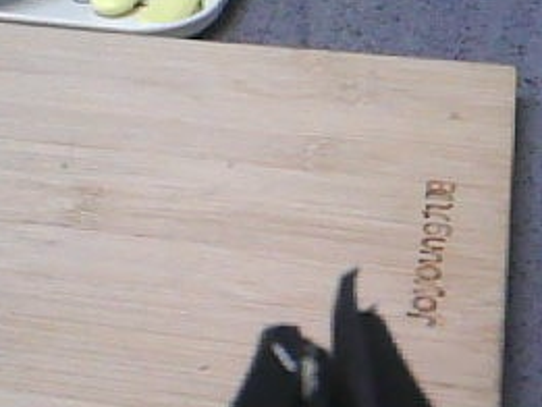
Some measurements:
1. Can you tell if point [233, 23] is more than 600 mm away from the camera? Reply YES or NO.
NO
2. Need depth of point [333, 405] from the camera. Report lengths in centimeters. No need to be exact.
10 cm
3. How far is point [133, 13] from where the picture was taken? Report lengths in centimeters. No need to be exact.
48 cm
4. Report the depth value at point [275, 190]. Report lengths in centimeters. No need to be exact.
36 cm
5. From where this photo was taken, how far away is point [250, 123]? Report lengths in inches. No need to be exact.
15 in
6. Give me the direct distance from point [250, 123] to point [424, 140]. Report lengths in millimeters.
66 mm
